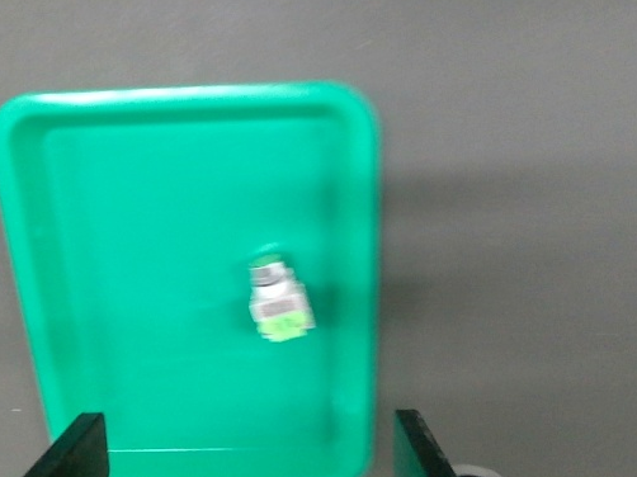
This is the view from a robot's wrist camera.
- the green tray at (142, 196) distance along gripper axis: 21.4 centimeters
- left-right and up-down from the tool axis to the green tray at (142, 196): left by 9.6 centimeters, up by 9.0 centimeters
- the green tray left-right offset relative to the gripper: left by 9.6 centimeters
